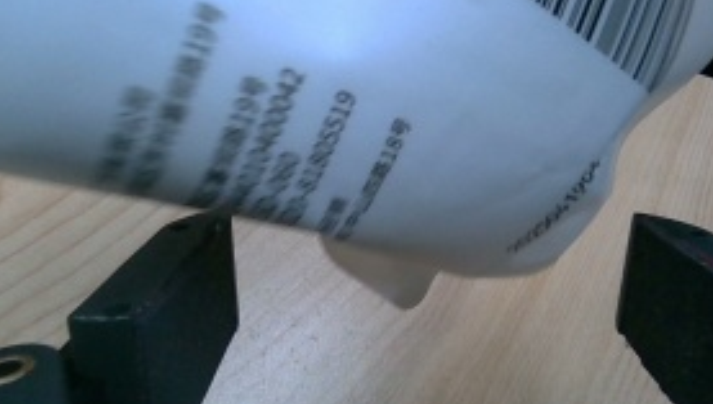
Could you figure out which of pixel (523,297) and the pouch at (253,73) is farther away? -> pixel (523,297)
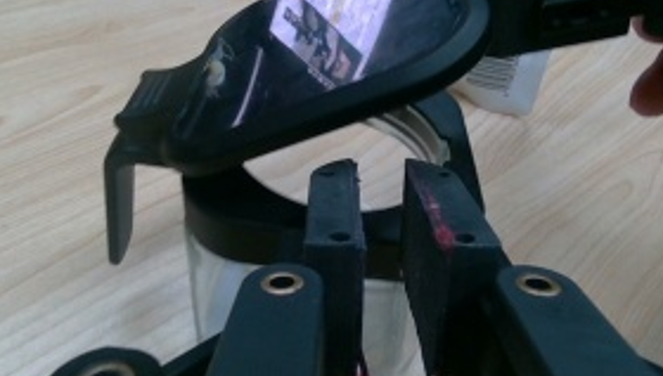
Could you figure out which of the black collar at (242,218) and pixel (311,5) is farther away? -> pixel (311,5)
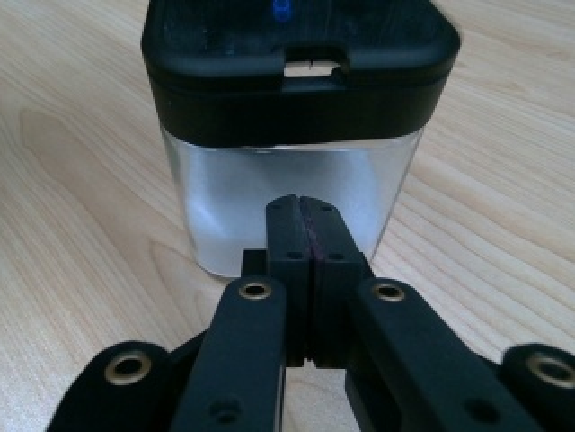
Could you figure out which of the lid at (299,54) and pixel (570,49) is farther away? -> pixel (570,49)
